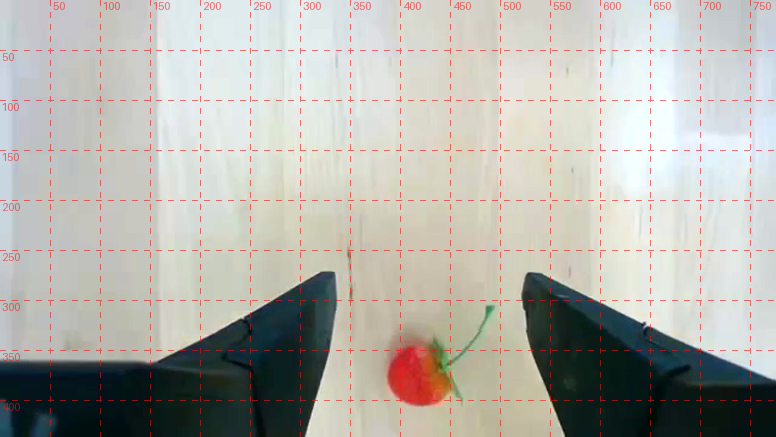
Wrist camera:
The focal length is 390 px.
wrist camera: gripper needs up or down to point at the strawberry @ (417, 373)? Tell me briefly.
Should be down.

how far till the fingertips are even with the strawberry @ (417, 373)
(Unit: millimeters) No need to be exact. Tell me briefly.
Estimated 38 millimeters.

